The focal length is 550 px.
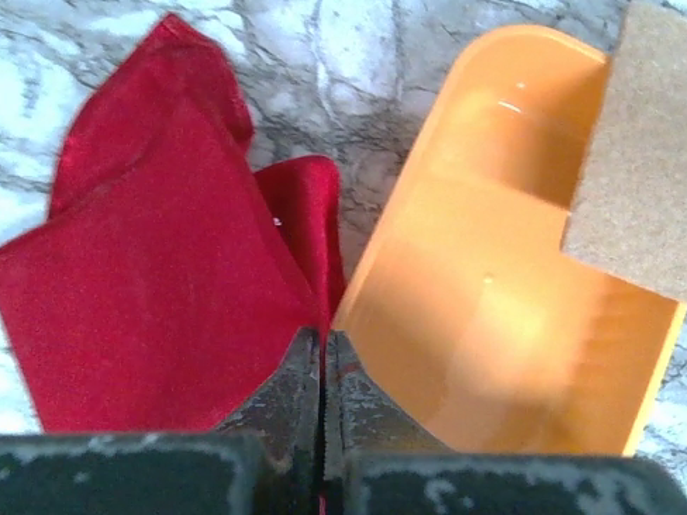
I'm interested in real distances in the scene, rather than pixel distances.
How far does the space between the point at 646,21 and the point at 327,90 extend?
17.8 cm

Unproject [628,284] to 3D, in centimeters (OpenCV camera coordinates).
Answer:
(16.8, 1.6, 32.5)

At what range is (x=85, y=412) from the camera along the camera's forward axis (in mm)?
291

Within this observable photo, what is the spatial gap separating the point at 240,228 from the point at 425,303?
119 millimetres

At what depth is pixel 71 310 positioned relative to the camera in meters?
0.30

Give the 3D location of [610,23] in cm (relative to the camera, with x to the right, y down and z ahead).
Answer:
(18.0, -15.8, 37.8)

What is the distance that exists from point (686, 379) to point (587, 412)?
0.09m

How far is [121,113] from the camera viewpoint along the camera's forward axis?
313 mm

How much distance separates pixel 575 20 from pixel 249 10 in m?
0.22

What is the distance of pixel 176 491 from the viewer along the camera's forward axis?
0.03 metres

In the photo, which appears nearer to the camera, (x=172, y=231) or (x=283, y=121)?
(x=172, y=231)

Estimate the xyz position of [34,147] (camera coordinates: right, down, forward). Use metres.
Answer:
(-0.178, -0.064, 0.314)

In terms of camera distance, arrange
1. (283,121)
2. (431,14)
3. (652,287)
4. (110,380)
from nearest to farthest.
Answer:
(652,287) < (110,380) < (283,121) < (431,14)

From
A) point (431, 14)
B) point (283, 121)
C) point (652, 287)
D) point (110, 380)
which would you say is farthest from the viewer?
point (431, 14)

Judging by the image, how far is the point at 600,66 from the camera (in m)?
0.30

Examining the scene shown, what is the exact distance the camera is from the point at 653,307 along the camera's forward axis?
298mm

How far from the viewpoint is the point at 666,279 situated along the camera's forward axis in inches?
10.77

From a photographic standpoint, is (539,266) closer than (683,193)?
No

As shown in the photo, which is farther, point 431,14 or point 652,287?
point 431,14

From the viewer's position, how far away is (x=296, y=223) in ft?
0.97

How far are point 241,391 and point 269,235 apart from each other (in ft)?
0.27

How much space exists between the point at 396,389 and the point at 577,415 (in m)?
0.10

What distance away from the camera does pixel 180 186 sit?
0.979 ft
